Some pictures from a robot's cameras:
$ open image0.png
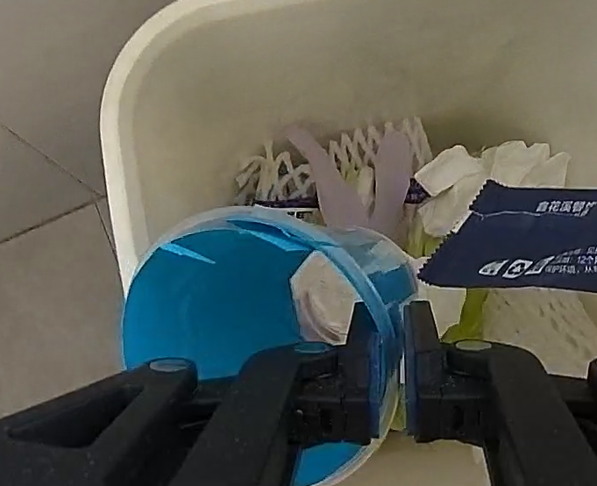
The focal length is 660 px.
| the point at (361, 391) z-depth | 3.8 in. |
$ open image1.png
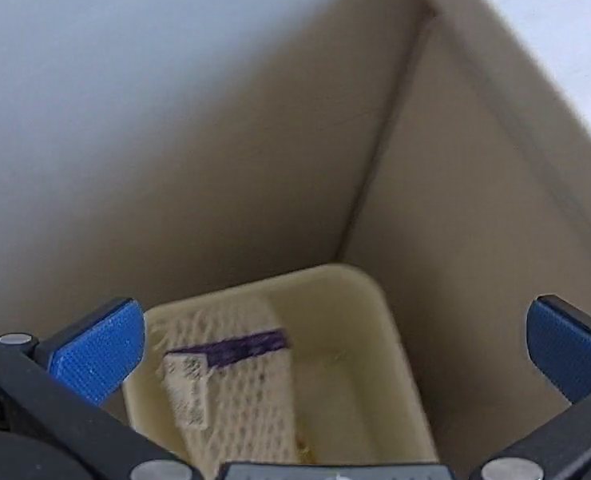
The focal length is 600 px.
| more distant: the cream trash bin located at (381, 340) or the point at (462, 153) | The cream trash bin located at (381, 340). |
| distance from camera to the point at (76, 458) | 2.7 in. |
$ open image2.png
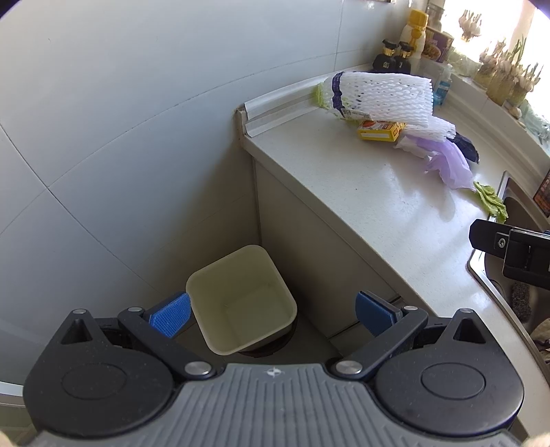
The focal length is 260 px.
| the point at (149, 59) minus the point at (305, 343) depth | -22.6 in. |
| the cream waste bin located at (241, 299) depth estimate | 29.4 in. |
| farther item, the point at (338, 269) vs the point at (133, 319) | The point at (338, 269). |
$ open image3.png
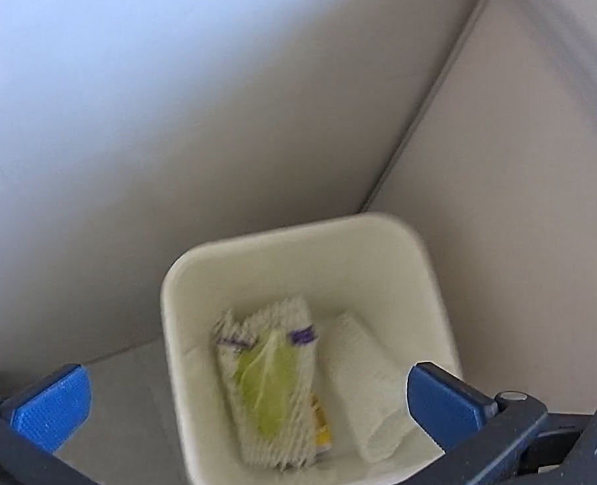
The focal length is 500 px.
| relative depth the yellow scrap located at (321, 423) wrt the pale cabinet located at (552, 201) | 6.8 in. |
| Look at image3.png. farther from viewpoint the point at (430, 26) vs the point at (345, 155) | The point at (345, 155). |
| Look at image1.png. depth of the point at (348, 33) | 12.8 in. |
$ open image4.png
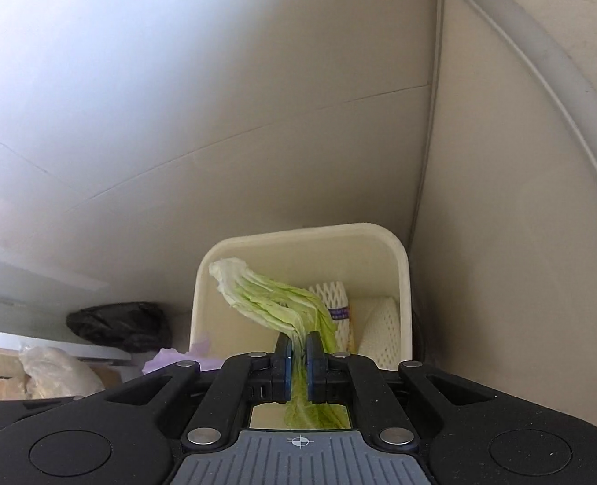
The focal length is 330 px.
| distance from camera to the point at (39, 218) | 11.0 in. |
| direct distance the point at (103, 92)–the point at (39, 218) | 7.8 in. |
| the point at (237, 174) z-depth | 11.6 in. |
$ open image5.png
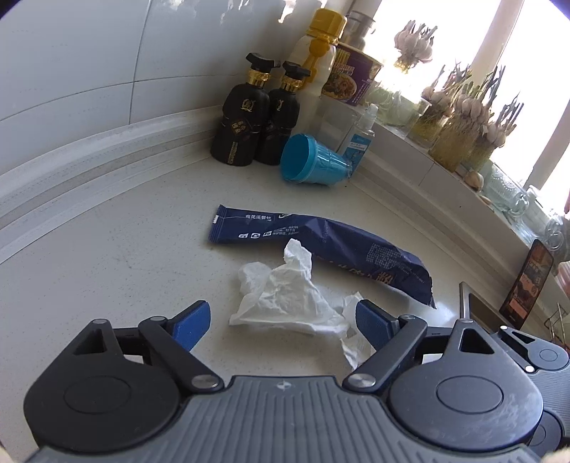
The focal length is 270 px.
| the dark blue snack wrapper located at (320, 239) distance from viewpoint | 9.6 in. |
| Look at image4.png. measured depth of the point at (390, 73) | 8.0 in. |
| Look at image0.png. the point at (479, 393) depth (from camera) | 3.7 in. |
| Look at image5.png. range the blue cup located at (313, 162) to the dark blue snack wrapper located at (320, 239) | 5.1 in. |
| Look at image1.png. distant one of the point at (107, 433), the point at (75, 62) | The point at (75, 62). |
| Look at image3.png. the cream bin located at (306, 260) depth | 15.3 in. |
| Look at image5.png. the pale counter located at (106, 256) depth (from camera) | 7.3 in. |
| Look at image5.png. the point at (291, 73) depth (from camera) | 11.6 in. |
